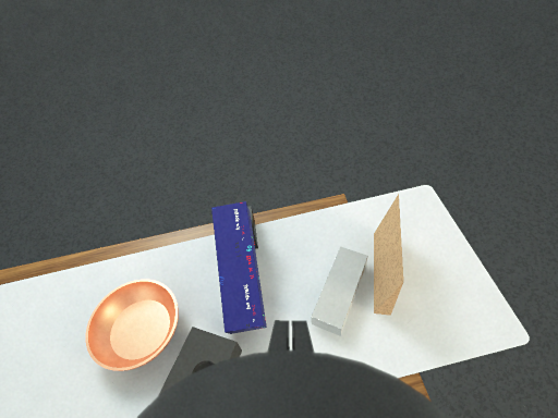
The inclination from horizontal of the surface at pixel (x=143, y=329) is 0°.
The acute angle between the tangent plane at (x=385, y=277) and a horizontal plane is 78°.
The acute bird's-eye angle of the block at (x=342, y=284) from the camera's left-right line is 65°.
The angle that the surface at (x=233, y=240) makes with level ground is 16°.
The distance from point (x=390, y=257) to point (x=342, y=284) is 7.0 centimetres.
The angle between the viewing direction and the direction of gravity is 38°.
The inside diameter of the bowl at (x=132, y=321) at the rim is 11.0 centimetres.
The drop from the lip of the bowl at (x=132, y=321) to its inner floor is 2.5 centimetres.
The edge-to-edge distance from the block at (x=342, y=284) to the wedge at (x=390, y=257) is 1.0 centimetres.
